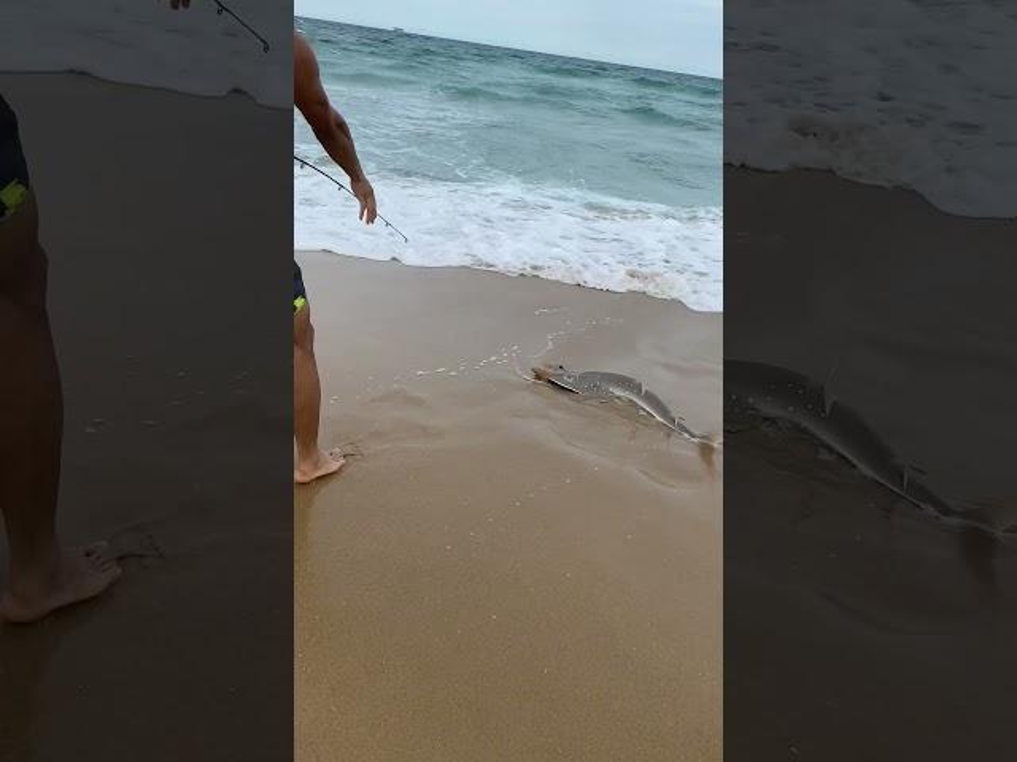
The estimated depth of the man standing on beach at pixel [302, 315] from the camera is ten feet.
